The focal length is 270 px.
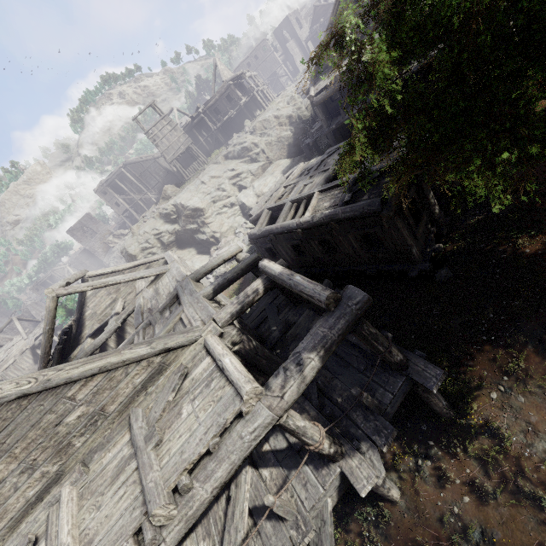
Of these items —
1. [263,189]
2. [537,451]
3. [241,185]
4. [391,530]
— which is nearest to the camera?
[537,451]

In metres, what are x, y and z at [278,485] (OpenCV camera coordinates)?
(0.13, 4.81, 6.16)

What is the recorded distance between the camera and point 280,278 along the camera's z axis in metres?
6.45

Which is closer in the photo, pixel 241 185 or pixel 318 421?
pixel 318 421

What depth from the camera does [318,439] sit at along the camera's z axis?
18.0ft

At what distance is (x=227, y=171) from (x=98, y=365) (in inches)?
976

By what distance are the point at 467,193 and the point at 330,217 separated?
512 cm

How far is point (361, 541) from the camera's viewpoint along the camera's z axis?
22.0 ft

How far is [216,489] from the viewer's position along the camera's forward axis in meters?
4.74

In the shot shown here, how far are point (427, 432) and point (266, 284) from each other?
5.83 metres

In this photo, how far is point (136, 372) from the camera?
6.13 m

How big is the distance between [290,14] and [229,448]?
305 ft

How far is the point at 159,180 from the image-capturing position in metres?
50.1

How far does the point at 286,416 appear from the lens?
17.1ft

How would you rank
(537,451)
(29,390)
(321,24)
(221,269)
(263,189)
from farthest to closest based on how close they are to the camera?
(321,24) > (263,189) > (221,269) > (537,451) > (29,390)

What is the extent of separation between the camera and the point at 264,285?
7148mm

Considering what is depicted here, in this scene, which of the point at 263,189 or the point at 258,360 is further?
the point at 263,189

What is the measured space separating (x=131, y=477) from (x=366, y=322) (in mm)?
5461

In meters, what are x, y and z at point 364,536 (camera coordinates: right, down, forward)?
(2.23, 6.39, 6.62)

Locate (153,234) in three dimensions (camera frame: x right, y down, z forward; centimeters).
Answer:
(-1194, -389, 2739)

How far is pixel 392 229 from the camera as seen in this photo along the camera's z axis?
956cm

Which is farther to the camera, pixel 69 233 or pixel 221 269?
pixel 69 233

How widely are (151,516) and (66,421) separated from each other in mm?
2841
